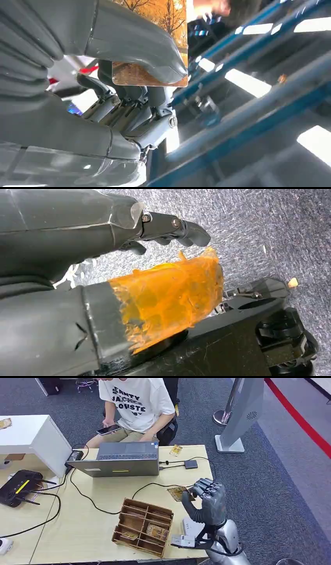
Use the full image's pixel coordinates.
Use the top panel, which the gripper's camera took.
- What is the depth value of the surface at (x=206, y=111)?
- 2.17m
